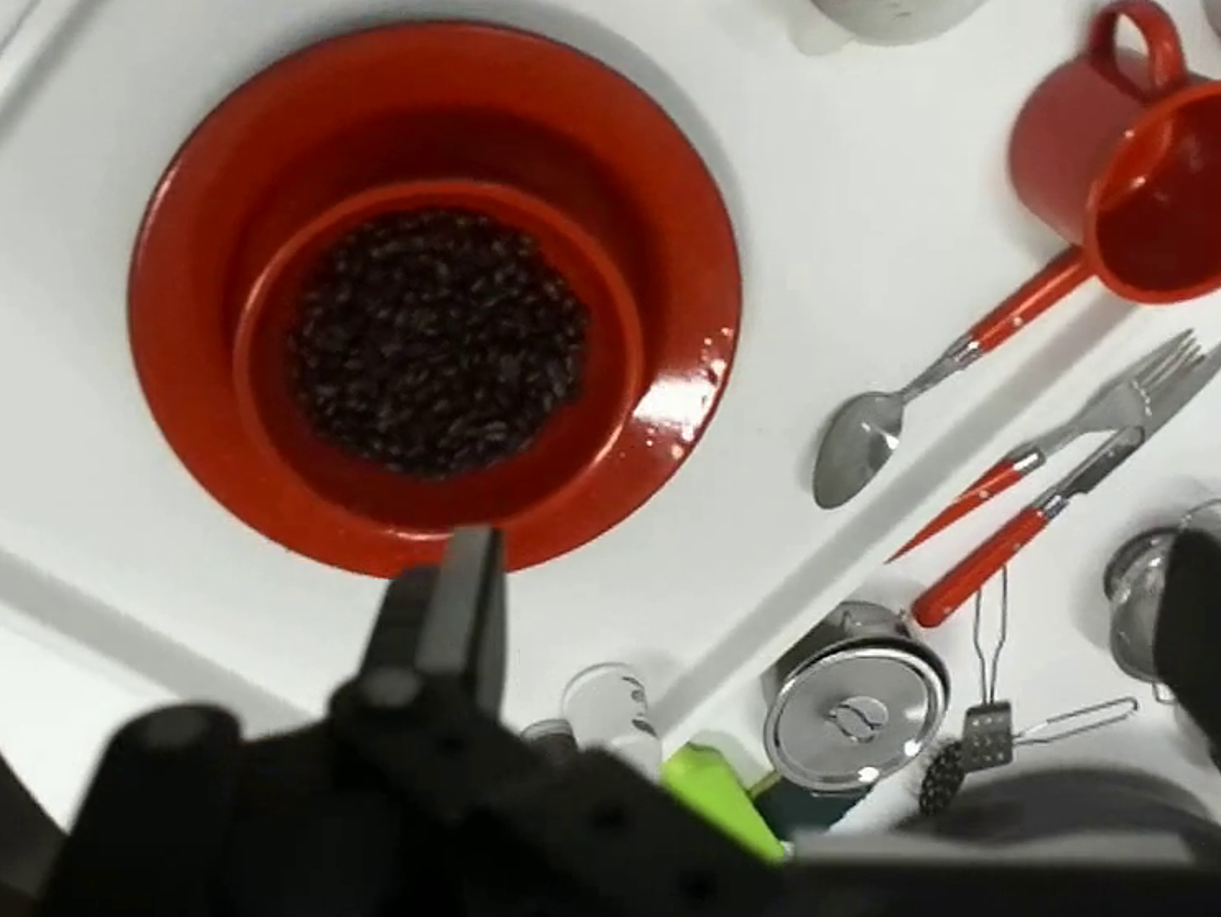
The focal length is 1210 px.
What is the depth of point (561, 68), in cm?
47.8
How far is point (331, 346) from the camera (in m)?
0.52
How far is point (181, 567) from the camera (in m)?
0.59
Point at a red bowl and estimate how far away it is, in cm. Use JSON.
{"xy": [420, 506], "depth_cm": 55.2}
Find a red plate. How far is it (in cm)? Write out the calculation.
Position in the image: (420, 102)
Edges: (128, 317), (738, 278)
Apparent span = sqrt((738 - 128)**2 + (317 - 278)**2) = 611 px
Real span ~ 26.2 cm
Depth = focal length * real span / apparent span = 1210 * 26.2 / 611 = 51.9 cm
